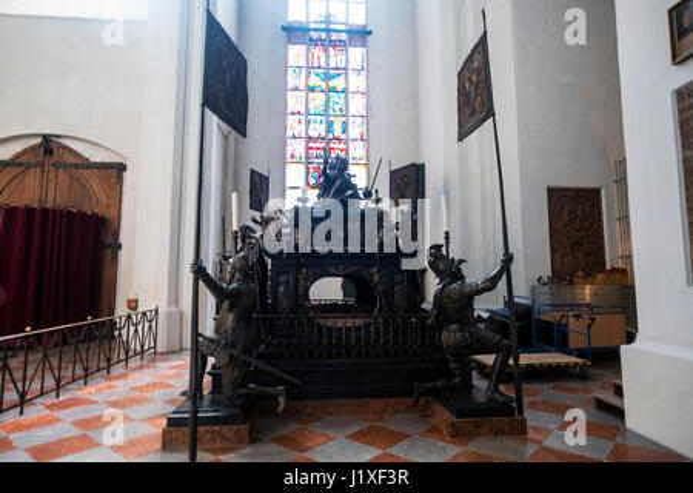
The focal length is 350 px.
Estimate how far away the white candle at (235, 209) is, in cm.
290.2
